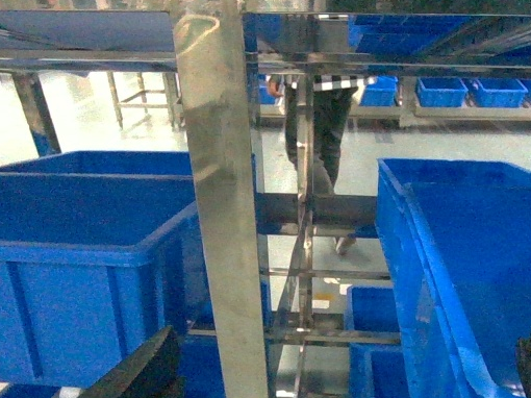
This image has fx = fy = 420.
Q: what sideways move puts the gripper in line with the blue box seen at (80, 267)? [centimetres]
A: Left: 23.7 centimetres.
Q: remaining TCP advance to the blue box seen at (80, 267)? [centimetres]
A: 26.1 centimetres.
